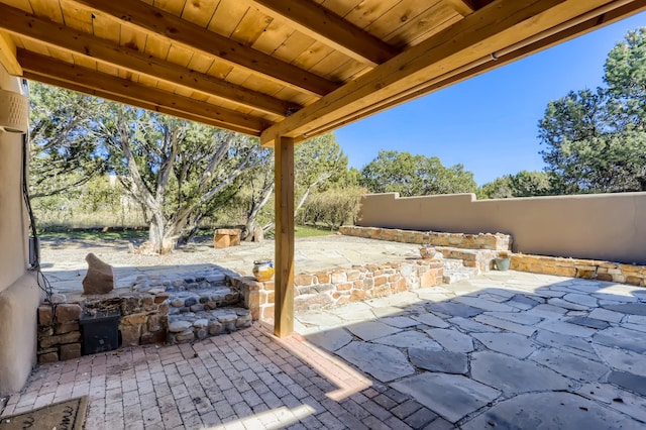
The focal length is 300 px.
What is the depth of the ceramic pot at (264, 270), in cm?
417.6
